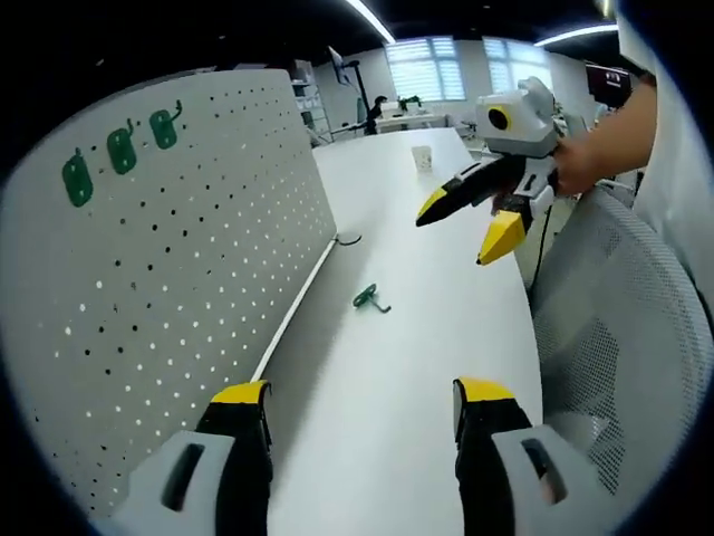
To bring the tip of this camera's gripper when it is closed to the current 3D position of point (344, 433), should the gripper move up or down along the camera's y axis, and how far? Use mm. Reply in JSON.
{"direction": "down", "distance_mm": 120}

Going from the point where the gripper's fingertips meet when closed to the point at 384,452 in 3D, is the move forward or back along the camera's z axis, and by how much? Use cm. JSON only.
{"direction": "forward", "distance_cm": 6.0}

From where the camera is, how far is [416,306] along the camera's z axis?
31.9 centimetres

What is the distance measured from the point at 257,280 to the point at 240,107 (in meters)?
0.237

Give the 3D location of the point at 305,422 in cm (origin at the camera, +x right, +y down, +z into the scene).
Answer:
(-6.3, 17.1, 22.5)

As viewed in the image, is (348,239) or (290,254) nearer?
(290,254)

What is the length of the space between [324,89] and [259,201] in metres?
5.372

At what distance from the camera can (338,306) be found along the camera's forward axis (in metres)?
0.356

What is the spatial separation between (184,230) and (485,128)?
0.319 m

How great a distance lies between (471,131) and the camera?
13.159 feet

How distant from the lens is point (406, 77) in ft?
12.918

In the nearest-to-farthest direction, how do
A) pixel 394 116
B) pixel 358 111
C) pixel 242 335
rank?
1. pixel 242 335
2. pixel 358 111
3. pixel 394 116

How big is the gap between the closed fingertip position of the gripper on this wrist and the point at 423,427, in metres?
0.144

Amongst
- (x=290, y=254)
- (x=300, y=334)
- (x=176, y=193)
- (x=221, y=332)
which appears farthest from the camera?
(x=290, y=254)

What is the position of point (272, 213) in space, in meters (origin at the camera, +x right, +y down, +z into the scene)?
(-0.125, -0.084, 0.314)

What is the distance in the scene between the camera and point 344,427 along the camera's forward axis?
0.703ft

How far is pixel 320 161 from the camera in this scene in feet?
4.142

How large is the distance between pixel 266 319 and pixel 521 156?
14.46 inches

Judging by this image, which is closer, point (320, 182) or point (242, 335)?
point (242, 335)

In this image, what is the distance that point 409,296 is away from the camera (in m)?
0.337

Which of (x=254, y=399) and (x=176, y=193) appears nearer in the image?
(x=254, y=399)

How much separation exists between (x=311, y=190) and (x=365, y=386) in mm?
336

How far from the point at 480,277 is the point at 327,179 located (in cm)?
75.8

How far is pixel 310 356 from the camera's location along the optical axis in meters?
0.296

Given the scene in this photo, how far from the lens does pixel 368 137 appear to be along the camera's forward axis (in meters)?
1.623

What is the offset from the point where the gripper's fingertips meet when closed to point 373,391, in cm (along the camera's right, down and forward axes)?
(1.7, 8.2, 11.7)

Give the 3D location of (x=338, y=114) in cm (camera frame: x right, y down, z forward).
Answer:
(-46.9, -341.5, 426.7)
